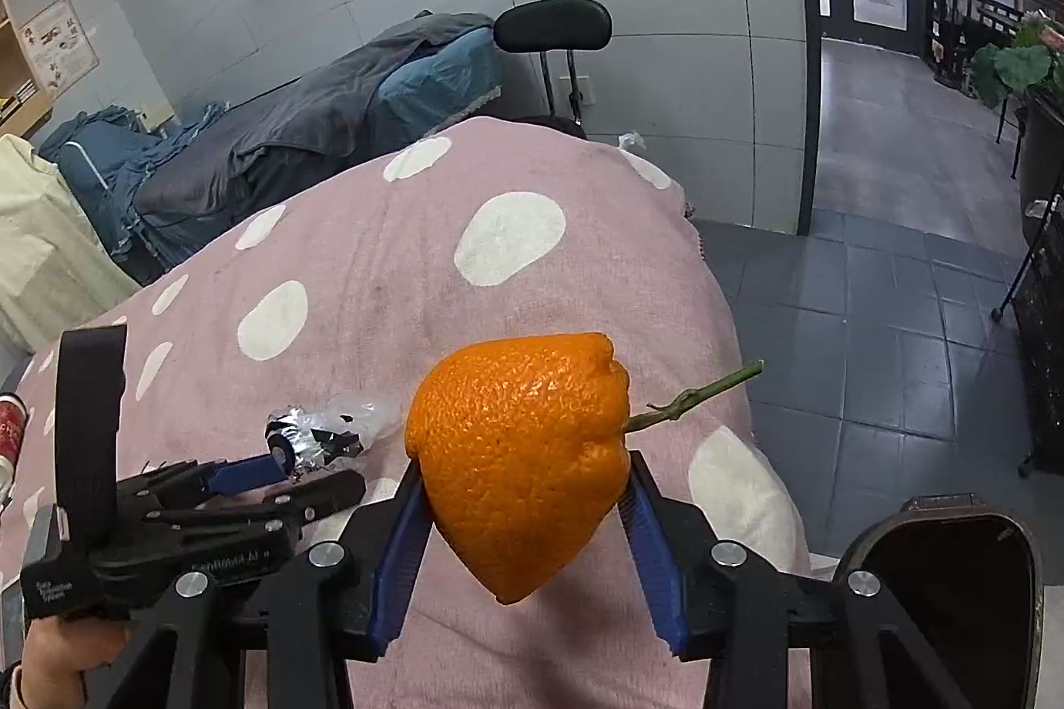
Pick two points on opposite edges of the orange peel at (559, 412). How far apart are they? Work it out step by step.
Real size ≈ 4.8 cm
Endpoints: (487, 341), (629, 482)
Size in the image = sqrt((629 - 487)^2 + (482 - 341)^2) = 200 px
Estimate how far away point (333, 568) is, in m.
0.068
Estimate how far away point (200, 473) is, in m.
0.205
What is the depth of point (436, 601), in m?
0.160
